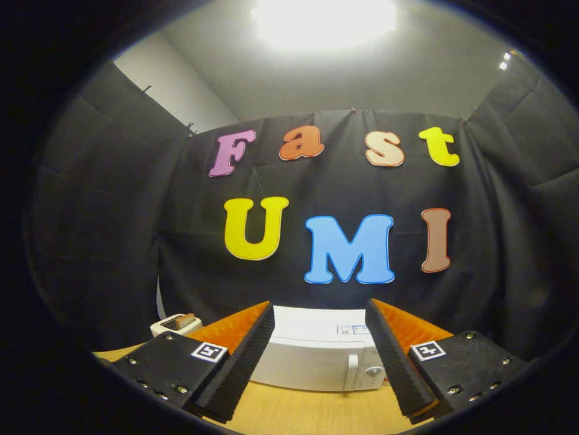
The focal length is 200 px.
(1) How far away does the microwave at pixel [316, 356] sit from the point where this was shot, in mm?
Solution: 336 millimeters
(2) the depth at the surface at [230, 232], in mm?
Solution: 867 millimeters
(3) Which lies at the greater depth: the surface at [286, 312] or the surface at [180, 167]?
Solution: the surface at [180, 167]
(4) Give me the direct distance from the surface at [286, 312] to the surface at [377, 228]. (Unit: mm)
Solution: 481 millimeters
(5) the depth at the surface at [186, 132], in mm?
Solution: 1169 millimeters
